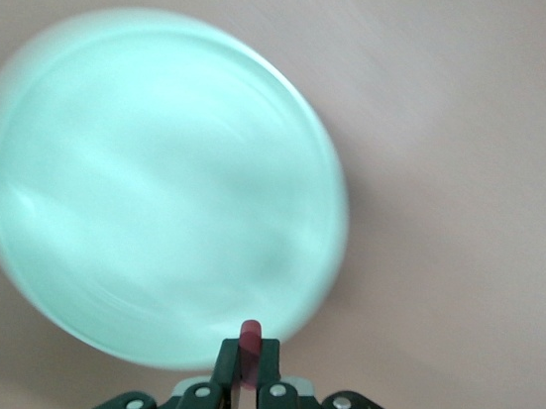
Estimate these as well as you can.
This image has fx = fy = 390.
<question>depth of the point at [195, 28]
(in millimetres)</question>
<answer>~187 millimetres</answer>
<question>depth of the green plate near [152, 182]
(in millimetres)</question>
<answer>~224 millimetres</answer>
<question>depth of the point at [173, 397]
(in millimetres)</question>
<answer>~121 millimetres</answer>
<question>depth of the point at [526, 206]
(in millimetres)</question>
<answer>~226 millimetres</answer>
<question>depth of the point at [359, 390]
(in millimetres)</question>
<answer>~267 millimetres</answer>
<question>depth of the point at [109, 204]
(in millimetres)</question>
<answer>~228 millimetres</answer>
